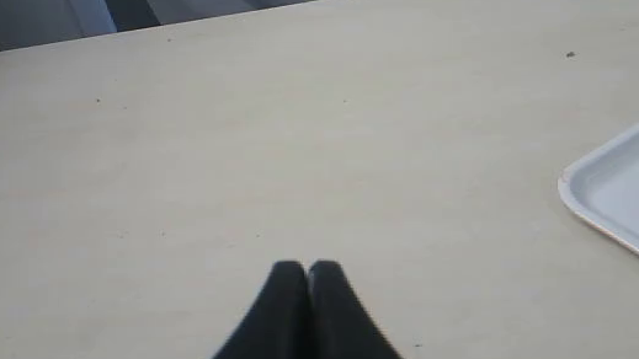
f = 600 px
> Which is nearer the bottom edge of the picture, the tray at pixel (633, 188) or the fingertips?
the fingertips
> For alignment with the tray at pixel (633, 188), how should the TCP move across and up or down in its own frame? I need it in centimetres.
right by 18.6, down by 7.4
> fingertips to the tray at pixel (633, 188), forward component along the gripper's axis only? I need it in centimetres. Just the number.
21.4
